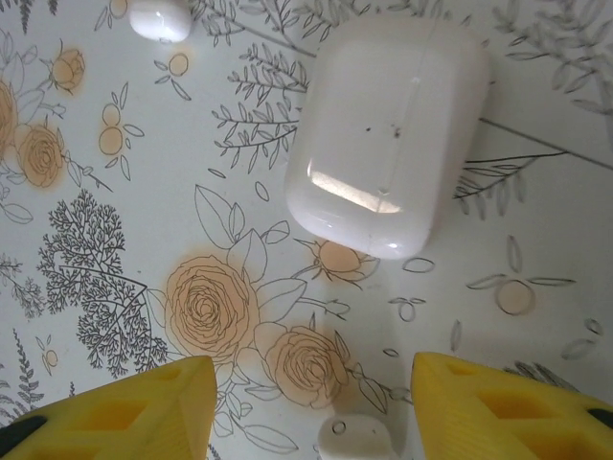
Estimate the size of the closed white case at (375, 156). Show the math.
True size ~ 5.8 cm
Endpoints: (347, 246), (420, 18)
Apparent size = sqrt((420 - 347)**2 + (246 - 18)**2) = 239 px
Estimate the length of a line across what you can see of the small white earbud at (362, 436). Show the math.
True size ~ 2.1 cm
Endpoints: (318, 436), (390, 436)
Apparent size = 390 - 318 = 72 px
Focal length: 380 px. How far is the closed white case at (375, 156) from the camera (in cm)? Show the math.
Distance from the camera = focal length * true size / apparent size = 380 * 5.8 / 239 = 9.2 cm
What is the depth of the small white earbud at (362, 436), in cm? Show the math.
Distance from the camera = focal length * true size / apparent size = 380 * 2.1 / 72 = 11.1 cm
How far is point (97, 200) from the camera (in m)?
0.152
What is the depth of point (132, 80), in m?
0.143
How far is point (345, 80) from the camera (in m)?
0.091
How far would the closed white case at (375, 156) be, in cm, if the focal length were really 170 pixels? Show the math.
Distance from the camera = focal length * true size / apparent size = 170 * 5.8 / 239 = 4.1 cm
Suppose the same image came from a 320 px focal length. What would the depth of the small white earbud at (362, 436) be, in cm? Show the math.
Distance from the camera = focal length * true size / apparent size = 320 * 2.1 / 72 = 9.3 cm
